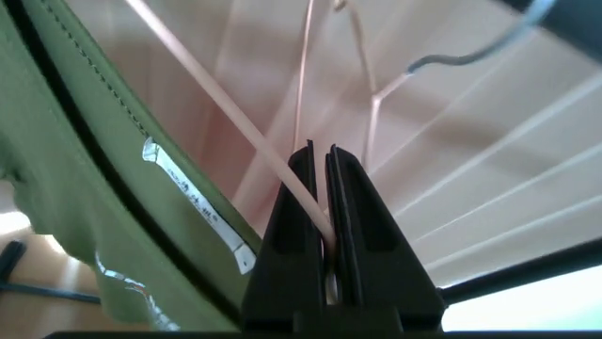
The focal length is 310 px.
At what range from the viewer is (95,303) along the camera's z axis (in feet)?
2.651

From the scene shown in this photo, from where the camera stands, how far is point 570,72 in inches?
16.27

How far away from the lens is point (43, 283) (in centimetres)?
77.9

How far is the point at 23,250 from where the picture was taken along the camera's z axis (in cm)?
79.1

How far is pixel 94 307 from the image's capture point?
80.1 centimetres

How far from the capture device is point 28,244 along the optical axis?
0.797 metres
